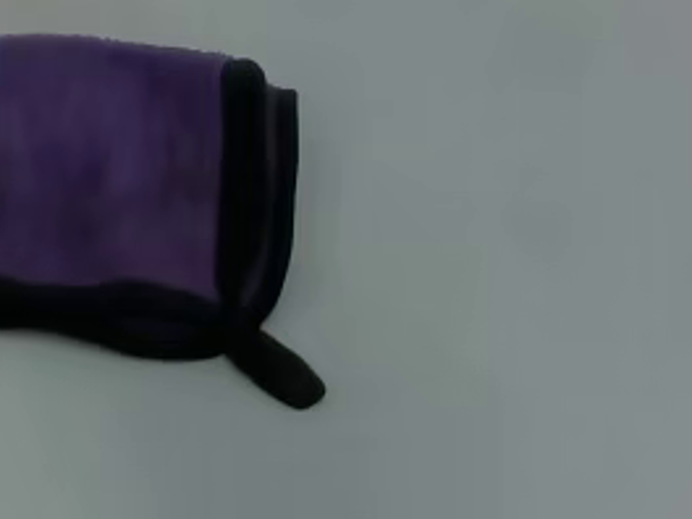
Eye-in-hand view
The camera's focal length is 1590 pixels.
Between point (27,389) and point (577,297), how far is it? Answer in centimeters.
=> 19.9
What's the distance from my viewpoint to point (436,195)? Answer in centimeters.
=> 59.3
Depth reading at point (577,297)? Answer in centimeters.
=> 58.0
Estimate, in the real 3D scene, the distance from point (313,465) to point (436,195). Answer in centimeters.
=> 12.1
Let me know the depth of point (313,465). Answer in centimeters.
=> 52.8
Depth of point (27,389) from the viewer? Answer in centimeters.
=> 52.5
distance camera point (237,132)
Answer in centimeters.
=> 56.5
